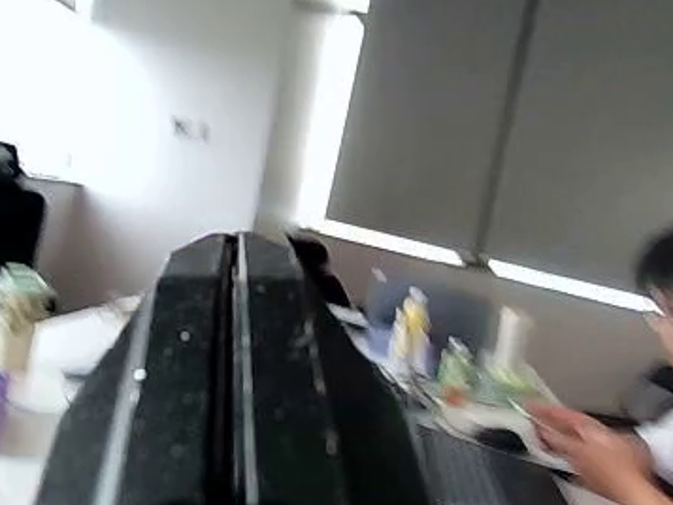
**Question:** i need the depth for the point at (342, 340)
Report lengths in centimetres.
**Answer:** 7.1 cm

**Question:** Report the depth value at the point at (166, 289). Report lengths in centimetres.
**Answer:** 7.3 cm

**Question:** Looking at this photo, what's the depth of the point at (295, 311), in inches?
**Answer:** 2.8 in

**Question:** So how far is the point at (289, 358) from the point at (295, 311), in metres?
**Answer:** 0.008 m

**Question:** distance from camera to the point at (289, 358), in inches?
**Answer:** 2.6 in

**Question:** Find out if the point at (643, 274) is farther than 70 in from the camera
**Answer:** no

